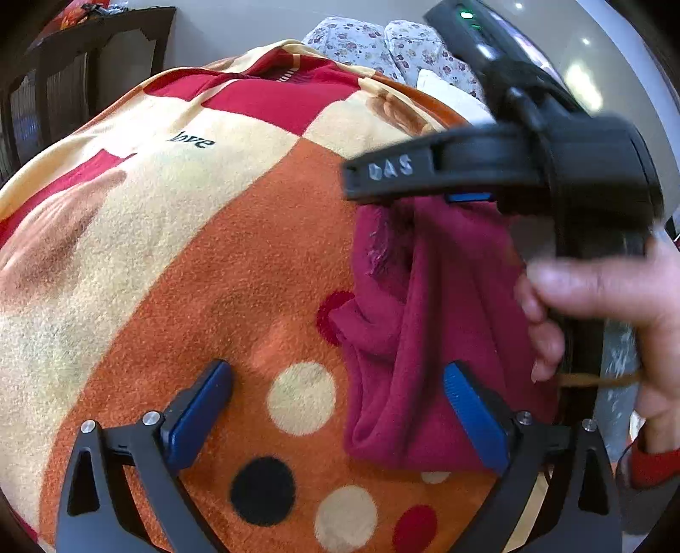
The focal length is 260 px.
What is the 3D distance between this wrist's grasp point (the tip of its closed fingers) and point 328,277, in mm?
43

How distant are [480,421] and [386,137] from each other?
225mm

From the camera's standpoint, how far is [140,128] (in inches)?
6.29

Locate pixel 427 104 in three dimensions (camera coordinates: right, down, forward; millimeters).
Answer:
(157, -320, 360)

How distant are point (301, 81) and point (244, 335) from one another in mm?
388

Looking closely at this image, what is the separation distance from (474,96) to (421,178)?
2.830 feet

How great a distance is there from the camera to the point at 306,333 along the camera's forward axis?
5.03 inches

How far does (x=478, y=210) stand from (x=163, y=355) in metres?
0.226

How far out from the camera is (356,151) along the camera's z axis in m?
0.195

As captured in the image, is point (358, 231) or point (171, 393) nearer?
point (171, 393)

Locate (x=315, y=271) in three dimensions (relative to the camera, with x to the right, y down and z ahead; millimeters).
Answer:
(-12, -8, 145)

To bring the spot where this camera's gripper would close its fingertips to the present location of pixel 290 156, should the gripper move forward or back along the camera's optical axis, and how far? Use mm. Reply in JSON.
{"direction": "forward", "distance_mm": 47}

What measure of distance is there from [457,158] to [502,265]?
4.71 inches

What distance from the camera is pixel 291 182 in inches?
6.56

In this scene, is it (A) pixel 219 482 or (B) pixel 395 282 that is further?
(B) pixel 395 282

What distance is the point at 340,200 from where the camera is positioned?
17.5 cm

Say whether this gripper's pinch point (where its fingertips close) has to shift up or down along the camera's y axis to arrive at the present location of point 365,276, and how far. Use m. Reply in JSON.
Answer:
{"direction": "up", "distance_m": 0.040}

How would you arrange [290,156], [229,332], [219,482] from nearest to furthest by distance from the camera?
[219,482] < [229,332] < [290,156]

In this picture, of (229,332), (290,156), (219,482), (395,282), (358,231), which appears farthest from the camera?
(290,156)

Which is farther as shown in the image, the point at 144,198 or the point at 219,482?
the point at 144,198

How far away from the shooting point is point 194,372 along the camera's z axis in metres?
0.095

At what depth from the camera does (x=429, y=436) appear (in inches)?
3.86

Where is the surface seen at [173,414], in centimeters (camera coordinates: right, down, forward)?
(-5.6, 4.4, 6.8)

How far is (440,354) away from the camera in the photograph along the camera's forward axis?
0.381ft

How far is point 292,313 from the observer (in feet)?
0.424

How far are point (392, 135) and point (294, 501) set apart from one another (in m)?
0.276

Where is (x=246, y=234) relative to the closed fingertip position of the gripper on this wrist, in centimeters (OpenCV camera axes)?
(-5.0, -6.3, 0.5)
